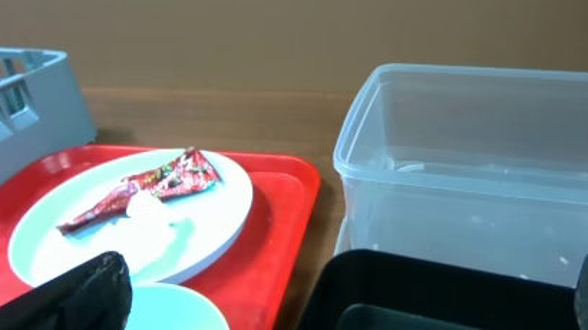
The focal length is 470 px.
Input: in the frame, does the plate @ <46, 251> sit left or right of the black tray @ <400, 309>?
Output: left
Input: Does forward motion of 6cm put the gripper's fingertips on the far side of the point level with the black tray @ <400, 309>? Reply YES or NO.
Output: NO.
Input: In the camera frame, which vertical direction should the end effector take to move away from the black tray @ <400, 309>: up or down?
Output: up
